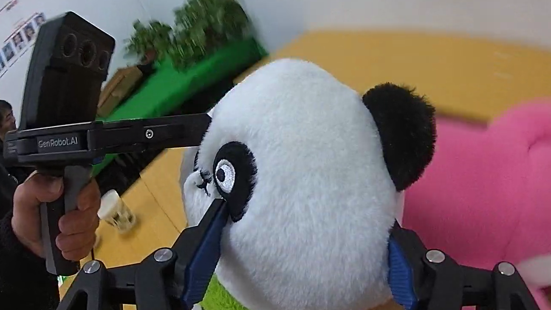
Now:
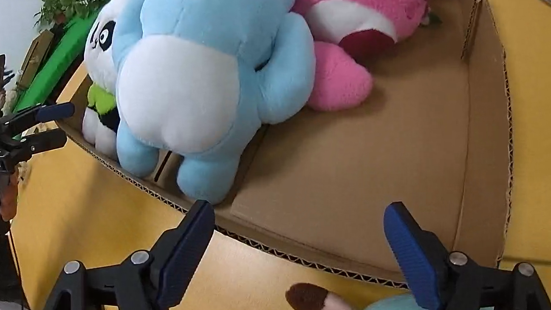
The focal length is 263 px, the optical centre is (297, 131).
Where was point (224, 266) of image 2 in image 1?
out of view
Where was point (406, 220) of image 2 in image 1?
on the gripper
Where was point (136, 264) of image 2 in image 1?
on the gripper
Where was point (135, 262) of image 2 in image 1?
on the gripper
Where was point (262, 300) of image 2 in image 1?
out of view
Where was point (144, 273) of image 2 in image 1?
on the gripper
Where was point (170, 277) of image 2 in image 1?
on the gripper
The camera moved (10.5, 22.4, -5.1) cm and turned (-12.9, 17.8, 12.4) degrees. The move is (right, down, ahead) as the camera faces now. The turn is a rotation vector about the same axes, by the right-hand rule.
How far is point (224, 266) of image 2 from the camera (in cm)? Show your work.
In image 1: out of view, so can't triangulate
Estimated depth: about 17.5 cm
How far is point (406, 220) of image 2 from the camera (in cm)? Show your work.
In image 1: it moves with the camera, so can't triangulate
Estimated depth: about 9.6 cm
